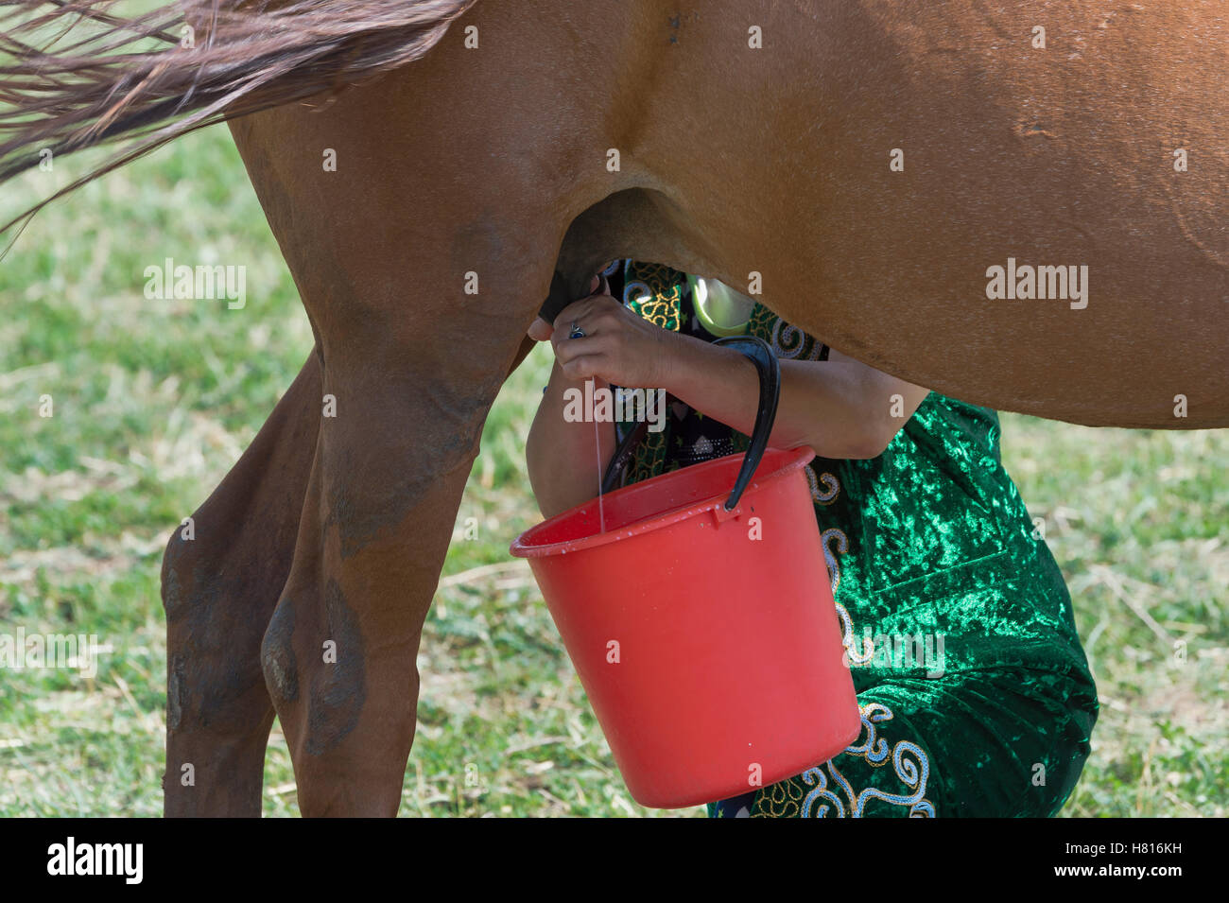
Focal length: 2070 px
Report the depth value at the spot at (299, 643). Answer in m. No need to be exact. 1.73 m from the camera.
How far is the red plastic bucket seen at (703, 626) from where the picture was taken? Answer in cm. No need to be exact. I'd estimate 172 cm.
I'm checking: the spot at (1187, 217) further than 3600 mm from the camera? nope
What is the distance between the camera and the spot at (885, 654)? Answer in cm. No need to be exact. Around 195 cm.
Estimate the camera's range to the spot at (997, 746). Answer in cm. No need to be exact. It's about 190 cm away.
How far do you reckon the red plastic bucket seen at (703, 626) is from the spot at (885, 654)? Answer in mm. Around 298 mm, point to point.
